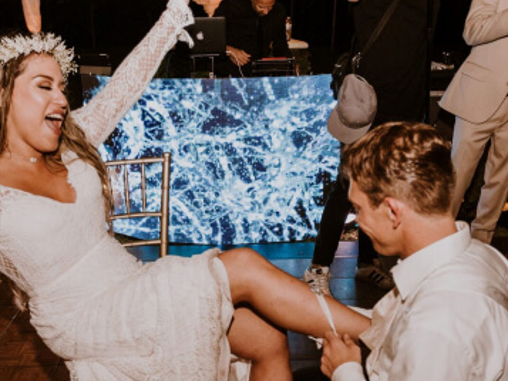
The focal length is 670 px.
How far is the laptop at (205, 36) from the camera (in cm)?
518.4
